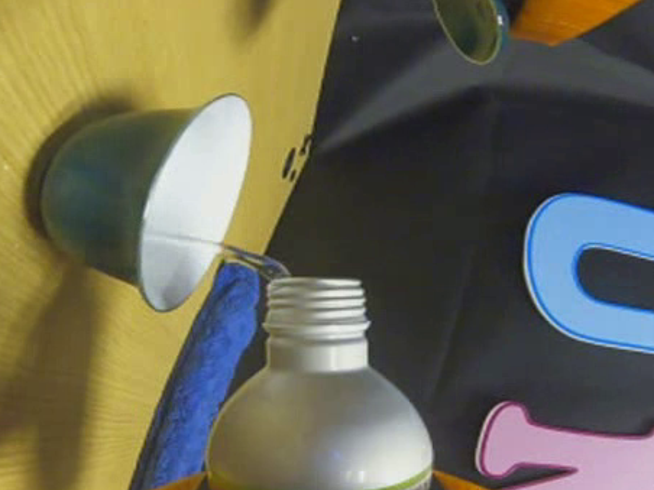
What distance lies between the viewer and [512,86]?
0.585m

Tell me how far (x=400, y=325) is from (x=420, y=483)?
0.494 m

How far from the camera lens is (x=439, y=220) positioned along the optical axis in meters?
0.623

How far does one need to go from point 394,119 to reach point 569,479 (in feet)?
1.963

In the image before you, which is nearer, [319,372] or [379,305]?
[319,372]

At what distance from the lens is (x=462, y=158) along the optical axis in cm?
62.2

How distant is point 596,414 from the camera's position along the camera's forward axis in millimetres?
497

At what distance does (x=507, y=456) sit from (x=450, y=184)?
41.7cm

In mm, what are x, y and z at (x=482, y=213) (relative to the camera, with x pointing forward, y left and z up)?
(619, -216, 55)

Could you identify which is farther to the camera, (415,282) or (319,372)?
(415,282)

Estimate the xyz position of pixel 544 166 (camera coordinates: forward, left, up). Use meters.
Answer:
(0.604, -0.309, 0.136)

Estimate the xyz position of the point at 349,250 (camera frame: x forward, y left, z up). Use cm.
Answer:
(62.0, -3.0, -0.8)

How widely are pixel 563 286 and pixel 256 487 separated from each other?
0.590 meters

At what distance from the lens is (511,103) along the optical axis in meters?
0.590

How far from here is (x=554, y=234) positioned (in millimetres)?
593

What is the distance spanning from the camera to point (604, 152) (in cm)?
60.1

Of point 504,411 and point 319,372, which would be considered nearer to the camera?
point 319,372

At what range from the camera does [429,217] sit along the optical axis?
0.625 m

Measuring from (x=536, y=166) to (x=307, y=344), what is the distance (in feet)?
1.970

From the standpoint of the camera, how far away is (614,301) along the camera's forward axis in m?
0.582

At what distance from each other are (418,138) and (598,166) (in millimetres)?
278
